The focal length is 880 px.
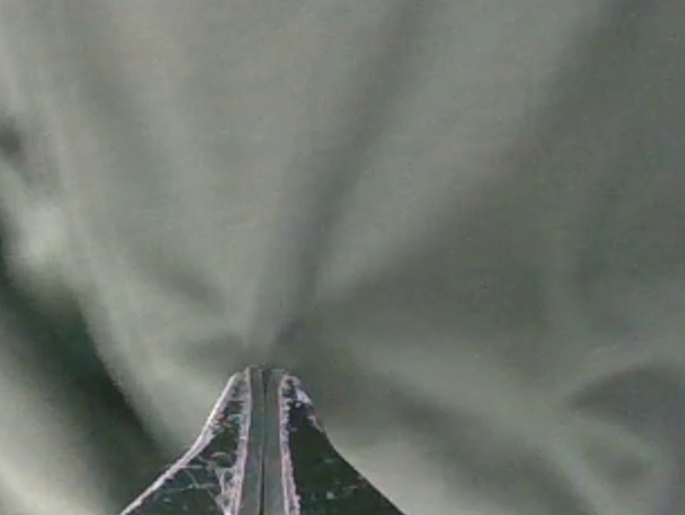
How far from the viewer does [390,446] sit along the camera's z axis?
147 mm

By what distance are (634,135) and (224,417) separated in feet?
0.22

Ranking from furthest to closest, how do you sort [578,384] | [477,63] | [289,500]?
[578,384]
[477,63]
[289,500]

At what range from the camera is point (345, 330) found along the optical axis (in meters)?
0.14

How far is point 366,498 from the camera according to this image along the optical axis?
0.09m

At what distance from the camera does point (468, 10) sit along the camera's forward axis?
0.386 ft

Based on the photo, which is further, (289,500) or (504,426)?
(504,426)

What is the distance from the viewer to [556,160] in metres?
0.13

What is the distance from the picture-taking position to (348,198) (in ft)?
0.44

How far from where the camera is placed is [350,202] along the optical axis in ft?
0.44

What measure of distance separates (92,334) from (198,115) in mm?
44

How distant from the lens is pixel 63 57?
0.434 ft

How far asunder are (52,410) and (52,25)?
0.219 feet

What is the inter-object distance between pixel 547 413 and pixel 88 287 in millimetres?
78

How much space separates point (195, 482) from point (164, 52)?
66mm

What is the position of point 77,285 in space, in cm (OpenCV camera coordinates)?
(-4.5, 0.5, 14.5)

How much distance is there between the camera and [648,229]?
13.0 centimetres

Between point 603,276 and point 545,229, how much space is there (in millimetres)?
12

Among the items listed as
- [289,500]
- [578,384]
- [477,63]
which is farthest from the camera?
[578,384]

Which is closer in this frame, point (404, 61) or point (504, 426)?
point (404, 61)

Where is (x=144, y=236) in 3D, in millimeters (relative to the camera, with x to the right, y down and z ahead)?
(-32, -3, 140)

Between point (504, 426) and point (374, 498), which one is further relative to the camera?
point (504, 426)

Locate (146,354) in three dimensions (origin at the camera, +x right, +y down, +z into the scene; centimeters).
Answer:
(-3.3, 1.6, 14.6)
